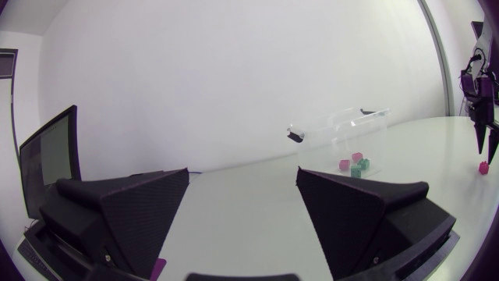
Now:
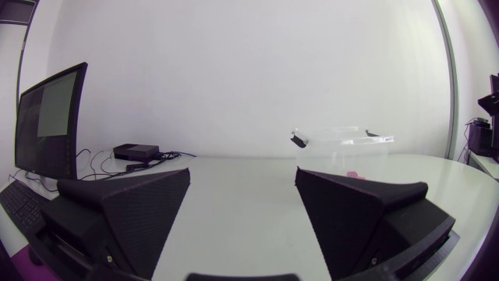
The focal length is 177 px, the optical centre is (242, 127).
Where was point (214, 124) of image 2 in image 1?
[212, 137]
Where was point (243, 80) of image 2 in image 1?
[230, 88]
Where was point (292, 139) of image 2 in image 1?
[289, 136]
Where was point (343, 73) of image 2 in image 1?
[326, 58]
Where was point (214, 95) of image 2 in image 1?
[206, 109]
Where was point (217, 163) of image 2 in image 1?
[223, 174]
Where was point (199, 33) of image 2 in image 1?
[177, 52]
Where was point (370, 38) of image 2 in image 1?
[345, 17]
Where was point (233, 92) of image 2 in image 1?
[223, 102]
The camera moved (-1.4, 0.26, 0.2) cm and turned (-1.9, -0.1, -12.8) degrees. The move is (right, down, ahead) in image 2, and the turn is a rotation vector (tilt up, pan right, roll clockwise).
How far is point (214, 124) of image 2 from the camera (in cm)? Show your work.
Match in image 1: (212, 137)
Lens distortion: small
Corrected for the turn = (212, 137) rotated by (1.9, 0.1, 12.8) degrees = (212, 124)
Parallax in x = 212 − 214 = -2 px, too small to triangulate
Estimated depth ≈ 82.4 cm
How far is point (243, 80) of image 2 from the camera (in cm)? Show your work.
Match in image 1: (230, 88)
Lens distortion: small
Corrected for the turn = (230, 88) rotated by (1.9, 0.1, 12.8) degrees = (240, 80)
Parallax in x = 240 − 243 = -3 px, too small to triangulate
Estimated depth ≈ 77.7 cm
